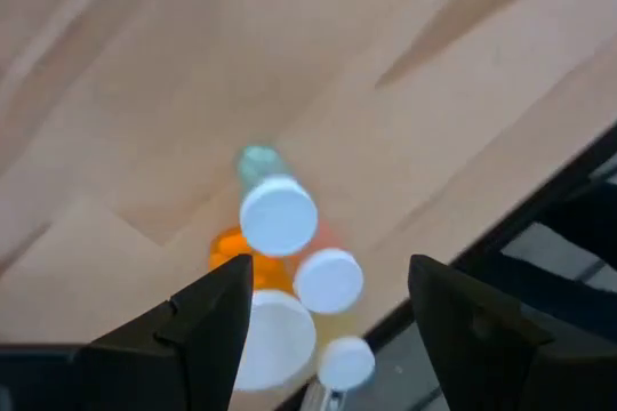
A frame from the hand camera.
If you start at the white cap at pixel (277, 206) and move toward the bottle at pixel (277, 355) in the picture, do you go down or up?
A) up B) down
B
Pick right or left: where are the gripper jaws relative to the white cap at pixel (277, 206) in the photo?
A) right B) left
A
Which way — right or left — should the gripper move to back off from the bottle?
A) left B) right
B
